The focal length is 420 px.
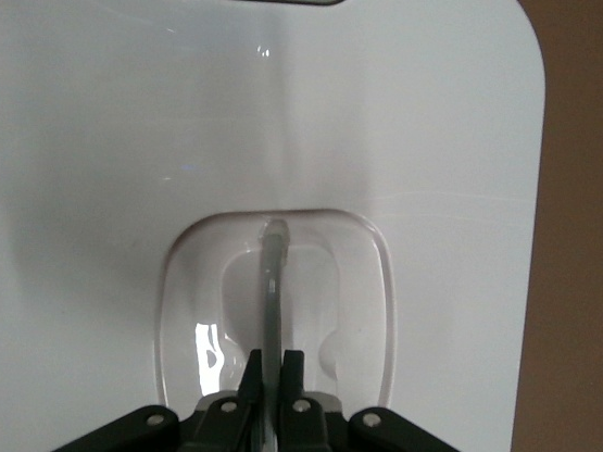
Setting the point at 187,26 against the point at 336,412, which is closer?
the point at 336,412

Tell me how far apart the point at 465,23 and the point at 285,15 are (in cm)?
8.7

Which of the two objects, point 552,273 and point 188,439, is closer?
point 188,439

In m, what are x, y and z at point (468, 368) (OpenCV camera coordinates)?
(0.097, 0.083, 0.241)

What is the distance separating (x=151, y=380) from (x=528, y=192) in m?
0.220

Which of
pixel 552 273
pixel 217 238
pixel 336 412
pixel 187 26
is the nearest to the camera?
pixel 336 412

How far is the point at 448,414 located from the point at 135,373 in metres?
0.176

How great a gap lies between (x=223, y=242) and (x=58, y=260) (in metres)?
0.072

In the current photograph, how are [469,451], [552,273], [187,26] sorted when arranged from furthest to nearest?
[552,273], [469,451], [187,26]

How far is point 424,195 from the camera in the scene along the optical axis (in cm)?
21.5

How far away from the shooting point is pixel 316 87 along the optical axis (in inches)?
7.53

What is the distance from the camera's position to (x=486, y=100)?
209 mm

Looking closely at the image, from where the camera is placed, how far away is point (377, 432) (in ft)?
0.342

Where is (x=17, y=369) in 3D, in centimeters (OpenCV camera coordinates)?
(-12.3, 6.3, 18.1)

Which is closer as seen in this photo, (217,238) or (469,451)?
(217,238)

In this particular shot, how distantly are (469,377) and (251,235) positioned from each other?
15.4 centimetres

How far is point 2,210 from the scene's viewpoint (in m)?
0.172

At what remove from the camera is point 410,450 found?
0.097 meters

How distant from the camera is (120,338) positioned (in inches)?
7.69

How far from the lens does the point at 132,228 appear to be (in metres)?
0.192

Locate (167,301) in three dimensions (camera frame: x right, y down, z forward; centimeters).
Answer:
(-6.4, 3.6, 20.0)

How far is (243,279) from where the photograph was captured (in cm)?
19.7

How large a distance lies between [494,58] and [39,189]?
222mm
